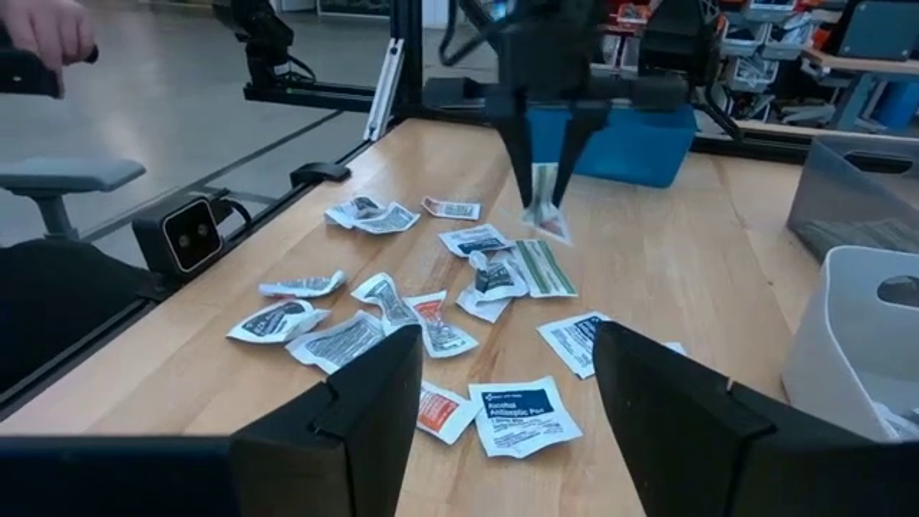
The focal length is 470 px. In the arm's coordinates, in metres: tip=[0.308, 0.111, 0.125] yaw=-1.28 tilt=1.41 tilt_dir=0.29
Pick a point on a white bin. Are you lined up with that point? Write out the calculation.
White bin: pixel (876, 343)
Spot straight below the gripper: below the image
Offset right in the image: about 0.230 m
Offset up in the image: about 0.123 m
Image right, in the arm's axes = (cos(yaw), sin(yaw)) = (cos(-1.28), sin(-1.28)) = (0.287, -0.958)
Image up, in the arm's axes = (-sin(yaw), cos(yaw)) = (0.958, 0.287)
Move = offset right * image right + offset up * image up = 0.230 * (0.287, -0.958) + 0.123 * (0.958, 0.287) = (0.184, -0.185) m
Target = tip + move = (0.308, 0.111) + (0.184, -0.185) = (0.492, -0.074) m
Distance to move = sqrt(0.184^2 + (-0.185)^2) = 0.261 m
Lined up (within 0.02 m)? 0.261 >= 0.02, so no
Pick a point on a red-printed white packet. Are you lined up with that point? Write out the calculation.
Red-printed white packet: pixel (448, 411)
Spot straight below the gripper: below the image
Offset right in the image: about -0.018 m
Offset up in the image: about 0.088 m
Image right, in the arm's axes = (cos(yaw), sin(yaw)) = (cos(-1.28), sin(-1.28)) = (0.287, -0.958)
Image up, in the arm's axes = (-sin(yaw), cos(yaw)) = (0.958, 0.287)
Move = offset right * image right + offset up * image up = -0.018 * (0.287, -0.958) + 0.088 * (0.958, 0.287) = (0.079, 0.042) m
Target = tip + move = (0.308, 0.111) + (0.079, 0.042) = (0.387, 0.153) m
Distance to move = sqrt(0.079^2 + 0.042^2) = 0.089 m
Lined up (within 0.02 m)? 0.089 >= 0.02, so no
